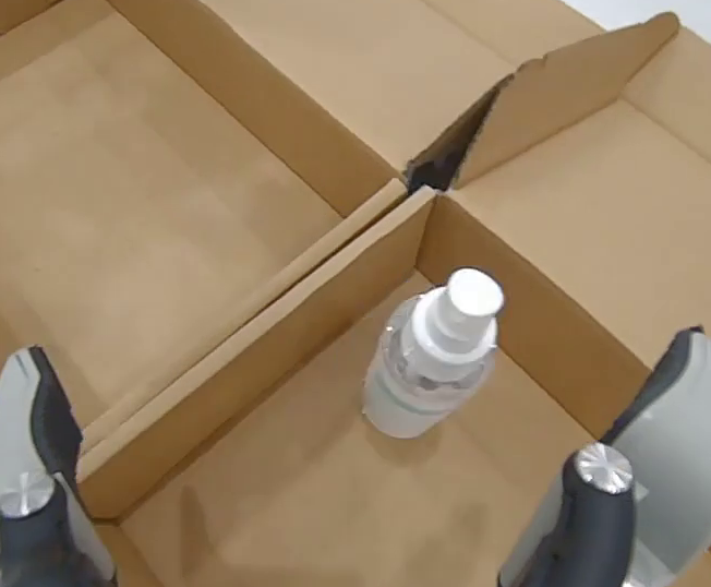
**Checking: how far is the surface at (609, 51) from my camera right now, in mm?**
290 millimetres

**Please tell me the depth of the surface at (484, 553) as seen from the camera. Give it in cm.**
24.1 centimetres

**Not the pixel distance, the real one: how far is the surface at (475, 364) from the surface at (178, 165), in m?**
0.238 metres

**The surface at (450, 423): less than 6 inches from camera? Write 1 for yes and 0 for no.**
0

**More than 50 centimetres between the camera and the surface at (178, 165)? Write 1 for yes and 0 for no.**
0

